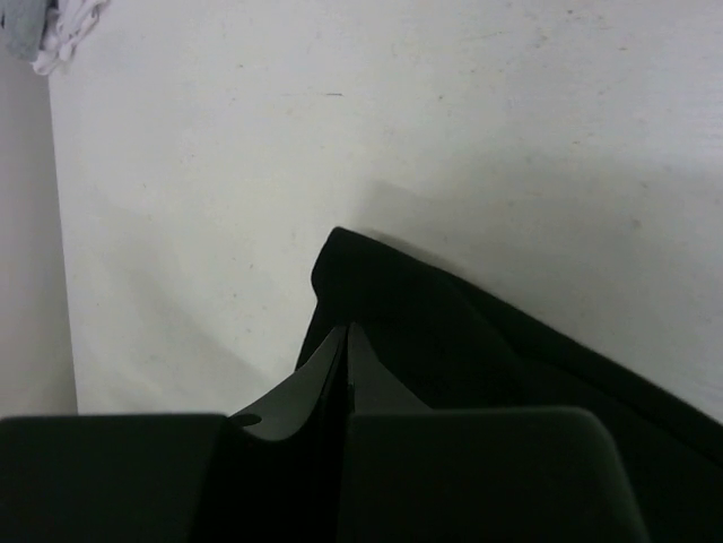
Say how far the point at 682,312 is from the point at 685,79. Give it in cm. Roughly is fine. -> Looks like 7 cm.
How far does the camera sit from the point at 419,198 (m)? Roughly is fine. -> Roughly 0.19 m.
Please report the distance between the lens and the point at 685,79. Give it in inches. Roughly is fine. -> I'd say 5 in.
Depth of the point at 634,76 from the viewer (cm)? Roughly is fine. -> 13 cm or so.
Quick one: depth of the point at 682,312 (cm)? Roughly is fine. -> It's roughly 13 cm from the lens.
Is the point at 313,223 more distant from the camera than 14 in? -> No.
